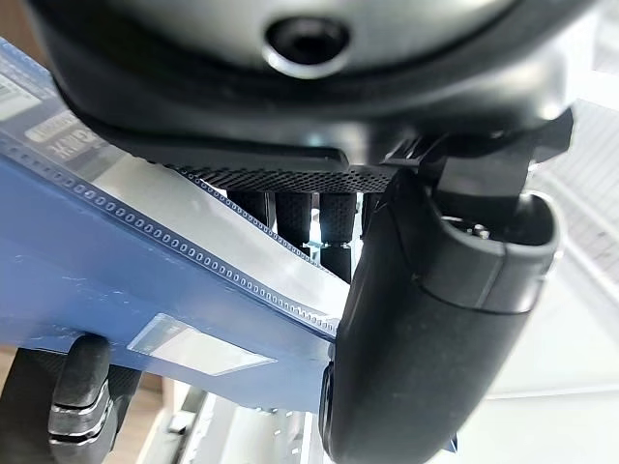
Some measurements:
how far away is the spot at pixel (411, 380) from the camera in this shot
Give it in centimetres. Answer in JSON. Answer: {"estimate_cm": 6.4}
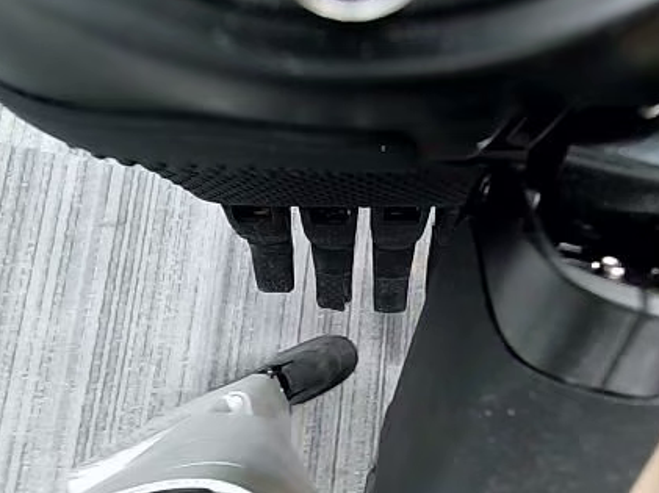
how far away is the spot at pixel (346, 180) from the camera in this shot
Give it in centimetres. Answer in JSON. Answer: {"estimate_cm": 8.1}
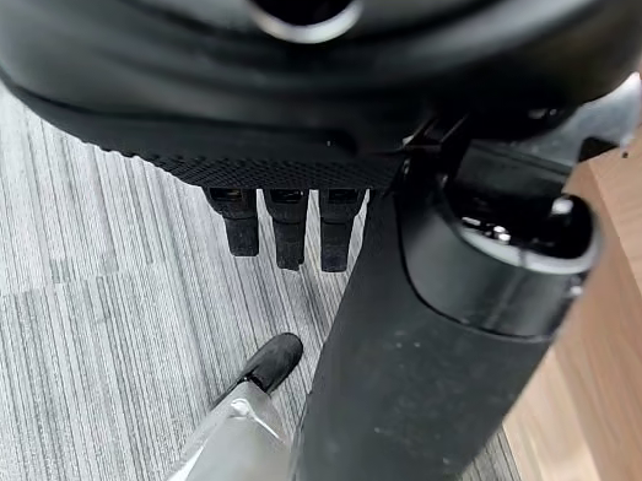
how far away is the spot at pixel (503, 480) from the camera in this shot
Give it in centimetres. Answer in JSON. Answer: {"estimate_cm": 63.3}
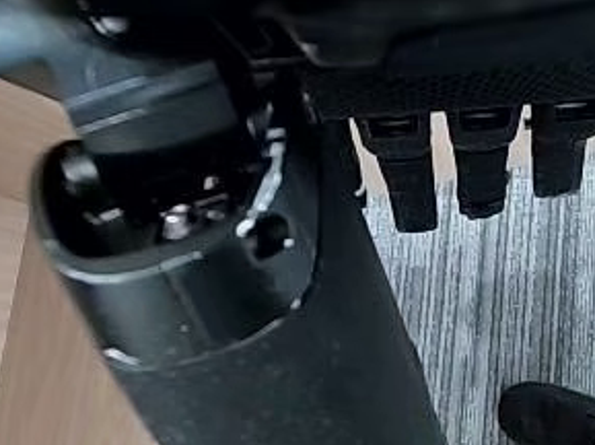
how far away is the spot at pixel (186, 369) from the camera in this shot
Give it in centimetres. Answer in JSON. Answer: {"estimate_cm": 6.7}
